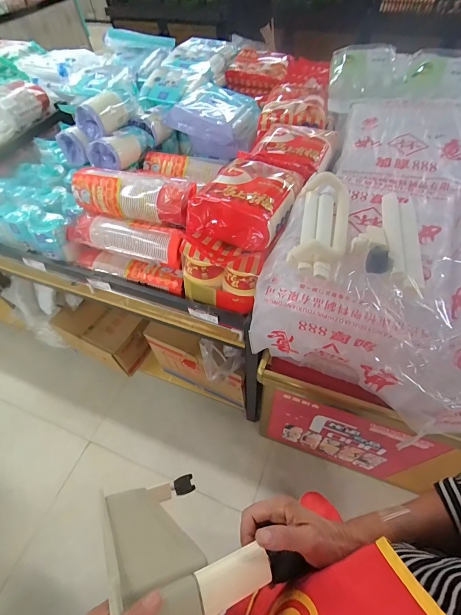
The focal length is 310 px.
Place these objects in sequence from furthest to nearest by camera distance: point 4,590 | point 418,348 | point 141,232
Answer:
point 4,590, point 141,232, point 418,348

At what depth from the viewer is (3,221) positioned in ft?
3.50

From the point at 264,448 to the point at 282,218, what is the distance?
1.07 metres

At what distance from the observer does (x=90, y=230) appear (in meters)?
0.99

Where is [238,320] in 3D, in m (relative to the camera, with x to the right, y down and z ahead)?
(0.023, 0.039, 0.910)

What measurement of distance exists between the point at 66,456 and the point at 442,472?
1.60 metres

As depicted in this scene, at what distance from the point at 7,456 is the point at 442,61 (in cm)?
239.0

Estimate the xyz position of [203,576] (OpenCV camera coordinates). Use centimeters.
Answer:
(-2.5, 24.8, 28.7)

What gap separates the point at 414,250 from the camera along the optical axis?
25.81 inches

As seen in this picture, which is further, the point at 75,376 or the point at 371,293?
the point at 75,376

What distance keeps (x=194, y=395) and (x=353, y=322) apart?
1.04 m

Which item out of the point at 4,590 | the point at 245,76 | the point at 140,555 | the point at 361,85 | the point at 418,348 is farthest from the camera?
the point at 245,76

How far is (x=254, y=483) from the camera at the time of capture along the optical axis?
134.5 cm

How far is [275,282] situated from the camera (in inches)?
26.39

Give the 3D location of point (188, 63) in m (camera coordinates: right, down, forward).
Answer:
(-0.196, -1.127, 1.442)

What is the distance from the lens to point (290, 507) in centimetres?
34.3

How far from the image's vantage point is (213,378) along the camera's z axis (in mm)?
1012

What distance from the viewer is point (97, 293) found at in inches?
42.61

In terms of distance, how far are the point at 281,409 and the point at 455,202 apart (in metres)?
0.79

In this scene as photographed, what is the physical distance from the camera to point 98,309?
1424mm

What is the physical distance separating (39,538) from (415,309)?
5.666ft

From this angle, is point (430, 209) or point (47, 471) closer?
point (430, 209)

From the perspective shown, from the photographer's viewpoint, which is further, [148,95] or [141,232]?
[148,95]
